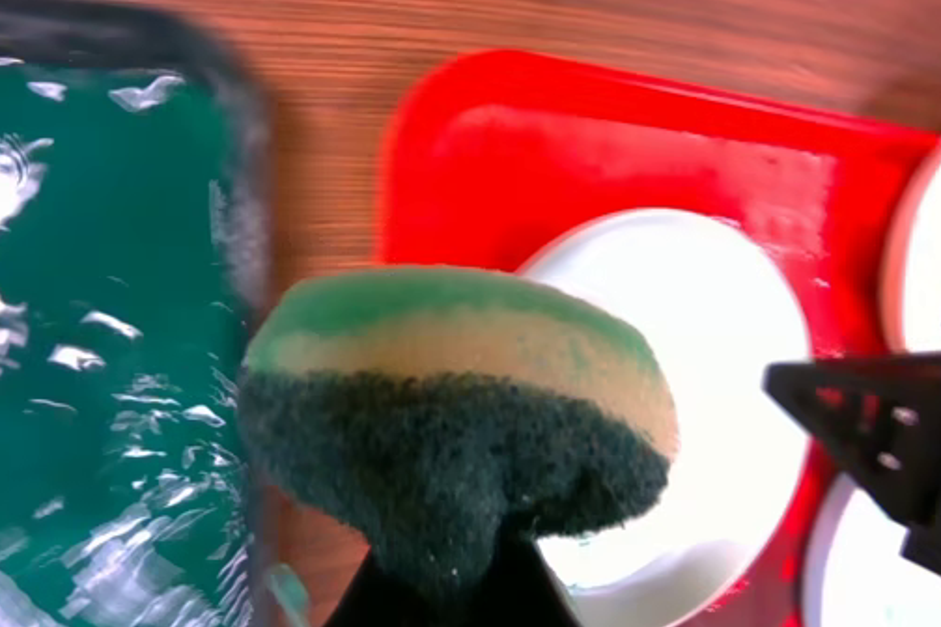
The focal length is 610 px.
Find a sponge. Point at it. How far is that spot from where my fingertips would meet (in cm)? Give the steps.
Where the fingertips would meet: at (453, 529), depth ≈ 9.5 cm
Sponge: at (454, 404), depth ≈ 7.6 cm
Forward = object depth - fingertip depth = 7.6 - 9.5 = -1.9 cm
Right of the fingertips ≈ 0.0 cm
Down from the fingertips ≈ -2.3 cm
Distance = sqrt(forward^2 + right^2 + down^2) = sqrt((-1.9)^2 + 0.0^2 + (-2.3)^2) = 3.0 cm
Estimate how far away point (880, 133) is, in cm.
29.3
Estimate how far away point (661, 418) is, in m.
0.088
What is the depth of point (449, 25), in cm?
22.4
